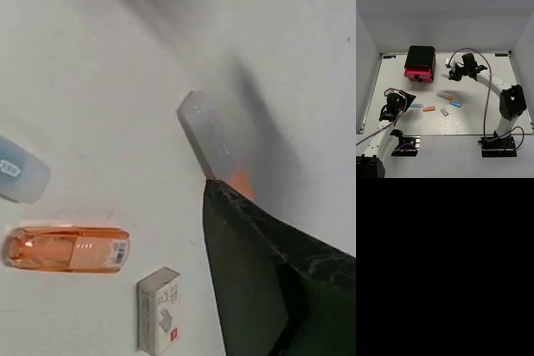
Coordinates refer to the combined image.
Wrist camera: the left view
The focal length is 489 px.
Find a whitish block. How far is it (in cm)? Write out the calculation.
Position in the image: (158, 309)
Endpoints: (137, 311), (178, 311)
Apparent span = 178 - 137 = 41 px
True span ~ 3.0 cm
Depth = focal length * true span / apparent span = 489 * 3.0 / 41 = 35.8 cm
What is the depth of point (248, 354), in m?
0.099
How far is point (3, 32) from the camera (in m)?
0.228
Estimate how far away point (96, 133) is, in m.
0.282
